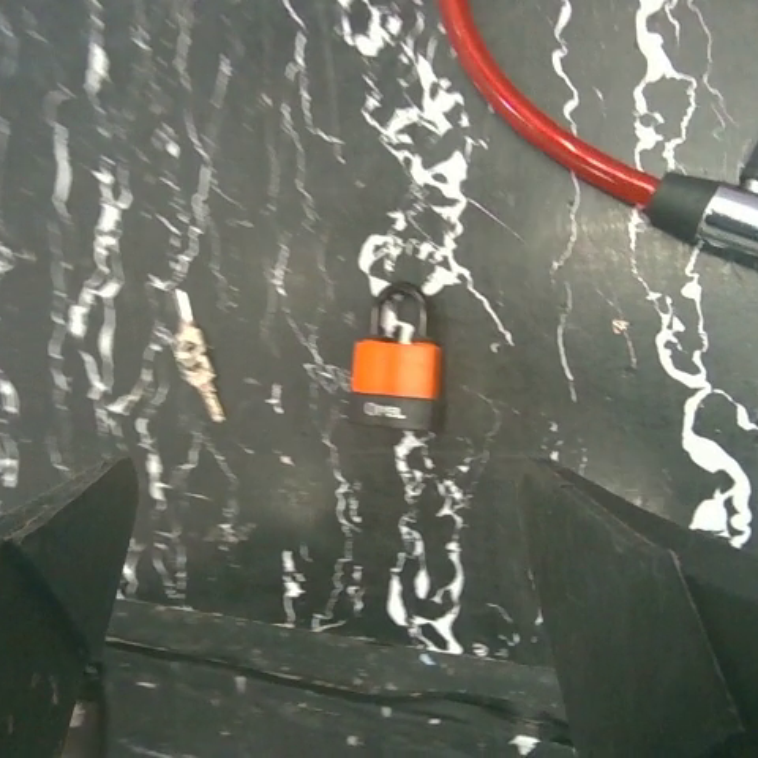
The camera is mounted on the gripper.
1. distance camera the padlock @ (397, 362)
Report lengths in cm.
32.9 cm
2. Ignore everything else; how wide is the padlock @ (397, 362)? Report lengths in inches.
1.7 in
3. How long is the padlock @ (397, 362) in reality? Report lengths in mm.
74 mm
